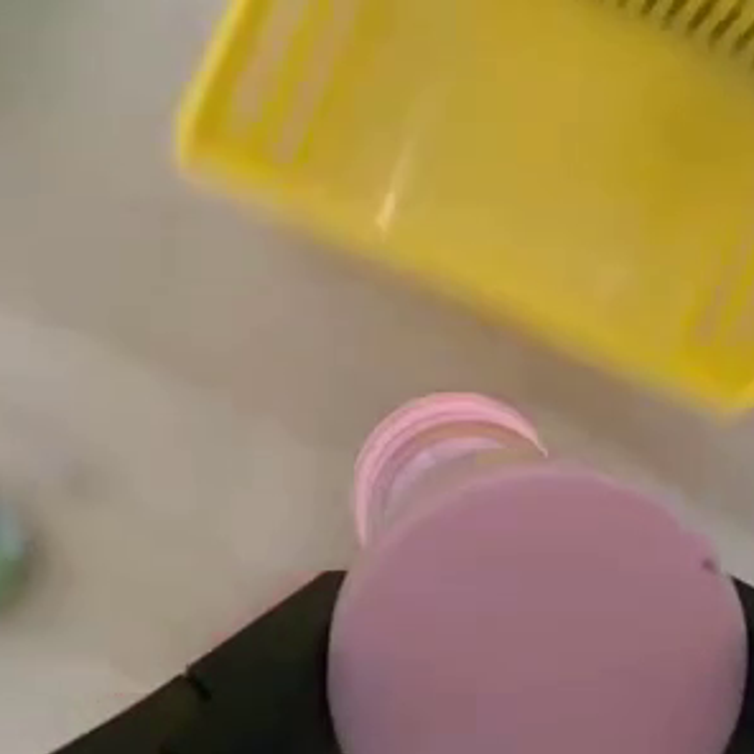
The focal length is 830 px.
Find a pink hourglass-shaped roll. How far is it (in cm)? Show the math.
Location: (536, 645)
Endpoints: (334, 605), (744, 667)
Apparent span = sqrt((744 - 334)^2 + (667 - 605)^2) = 415 px
Actual span: about 4.3 cm
Distance = focal length * actual span / apparent span = 830 * 4.3 / 415 = 8.6 cm
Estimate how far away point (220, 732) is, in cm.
6.3
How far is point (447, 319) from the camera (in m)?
0.240
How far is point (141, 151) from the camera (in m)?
0.239
